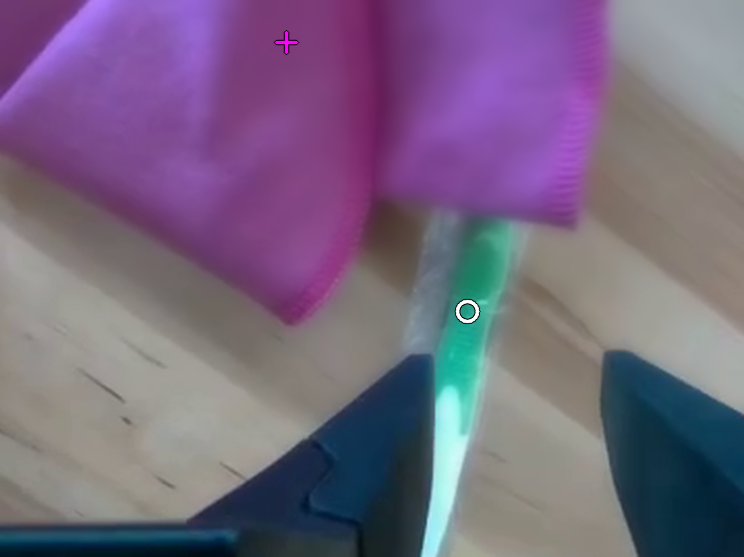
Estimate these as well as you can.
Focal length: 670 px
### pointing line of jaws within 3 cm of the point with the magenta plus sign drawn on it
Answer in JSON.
{"result": false}

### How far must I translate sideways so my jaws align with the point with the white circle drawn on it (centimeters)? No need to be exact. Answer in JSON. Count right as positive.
{"right_cm": -1}

